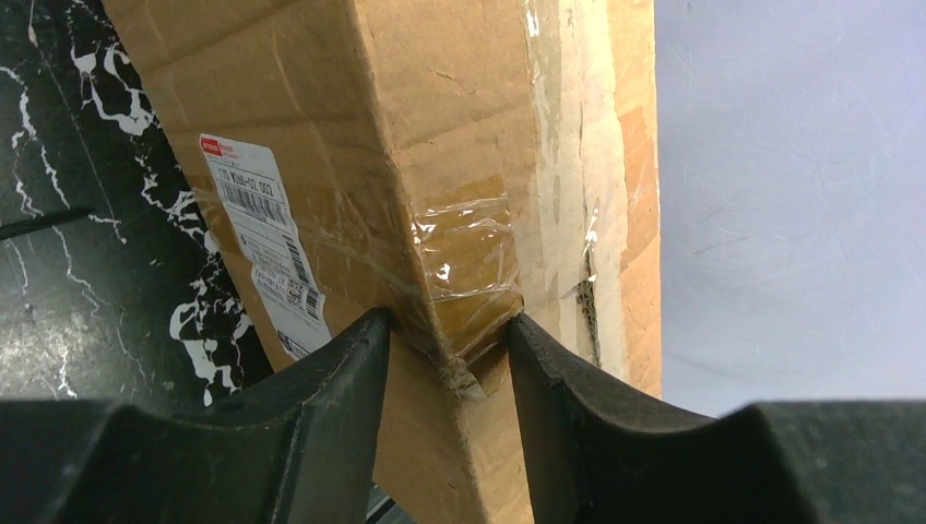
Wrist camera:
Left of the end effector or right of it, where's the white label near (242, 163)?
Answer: left
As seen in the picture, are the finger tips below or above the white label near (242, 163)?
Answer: Below
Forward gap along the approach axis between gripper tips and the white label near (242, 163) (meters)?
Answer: 0.046
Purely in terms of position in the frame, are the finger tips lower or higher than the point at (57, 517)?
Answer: Higher
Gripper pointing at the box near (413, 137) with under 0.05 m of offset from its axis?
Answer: No
